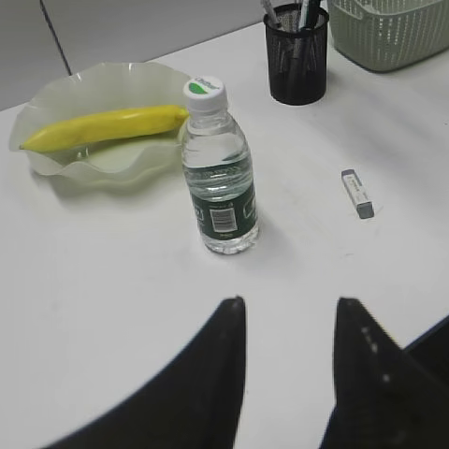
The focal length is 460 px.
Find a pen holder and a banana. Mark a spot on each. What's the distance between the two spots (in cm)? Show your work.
Pen holder: at (296, 51), depth ≈ 56.2 cm
Banana: at (122, 123), depth ≈ 54.3 cm
Difference across the image ≈ 22.4 cm
Depth difference = 56.2 - 54.3 = 1.9 cm
Total distance = √(difference across the image² + depth difference²) = √(22.4² + 1.9²) = 22.5 cm
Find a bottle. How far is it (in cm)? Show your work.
Position in the image: (217, 159)
Edge pixels: (183, 169), (251, 161)
Span in the image = √((251 - 183)² + (169 - 161)²) = 68 px
Real span ≈ 5.6 cm
Distance from the camera = focal length · real span / span in the image = 460 · 5.6 / 68 = 37.9 cm
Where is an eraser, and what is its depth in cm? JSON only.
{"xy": [352, 182], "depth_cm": 49.3}
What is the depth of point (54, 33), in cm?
61.8
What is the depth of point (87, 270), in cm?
44.1
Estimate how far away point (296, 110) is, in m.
0.60
